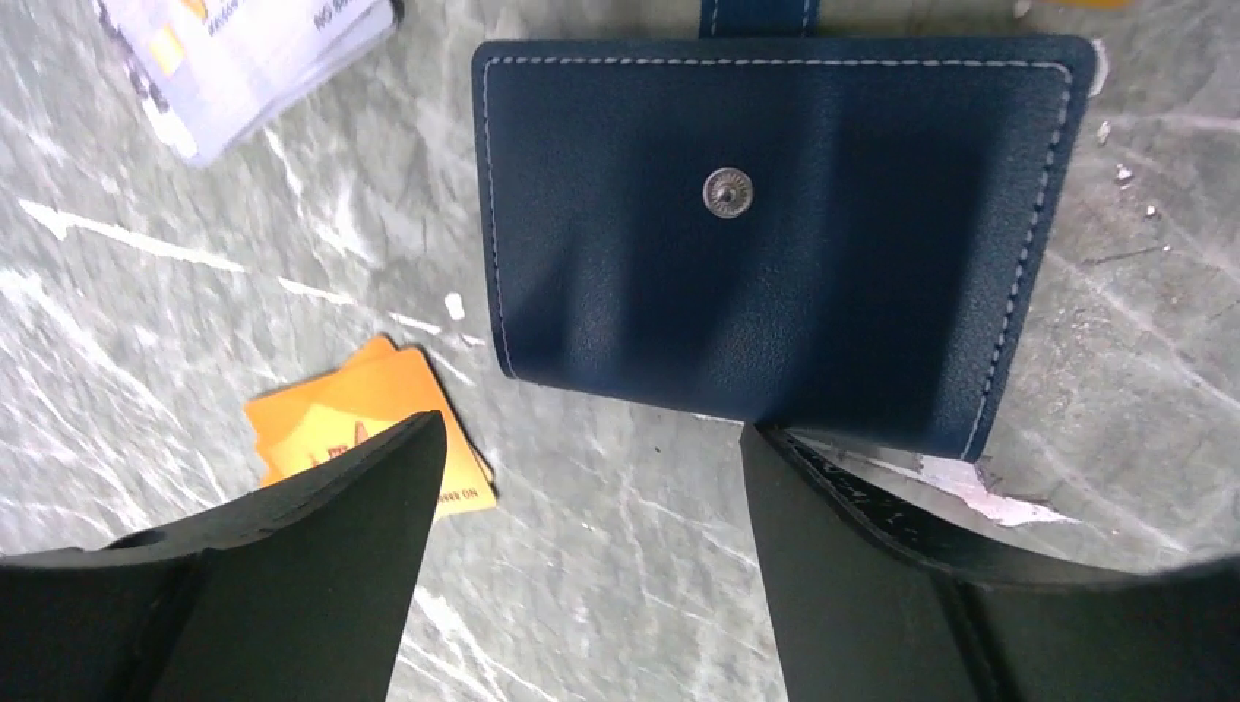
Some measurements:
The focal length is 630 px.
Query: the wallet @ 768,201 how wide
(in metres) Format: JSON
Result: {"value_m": 0.072}
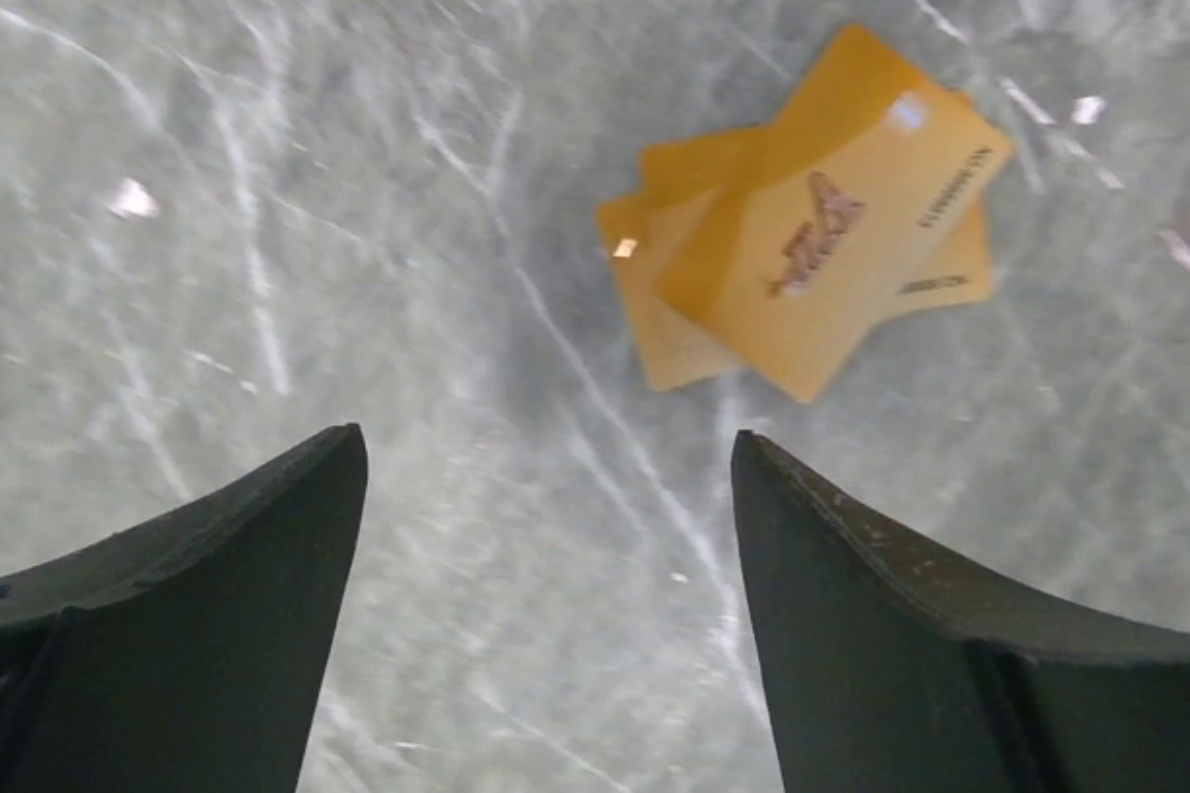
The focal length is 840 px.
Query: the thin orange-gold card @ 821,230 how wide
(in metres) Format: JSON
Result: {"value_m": 0.052}
